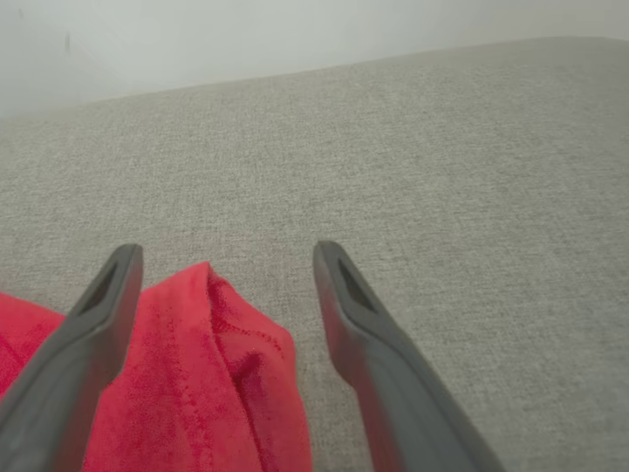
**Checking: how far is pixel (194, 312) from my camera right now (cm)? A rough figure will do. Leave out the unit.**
12

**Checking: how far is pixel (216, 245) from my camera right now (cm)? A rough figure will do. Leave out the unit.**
17

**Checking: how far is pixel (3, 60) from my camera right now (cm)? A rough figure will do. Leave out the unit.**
39

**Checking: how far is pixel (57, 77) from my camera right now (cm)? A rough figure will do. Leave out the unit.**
41

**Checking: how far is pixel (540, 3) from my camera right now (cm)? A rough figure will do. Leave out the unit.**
44

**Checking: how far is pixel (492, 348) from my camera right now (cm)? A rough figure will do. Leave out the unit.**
14

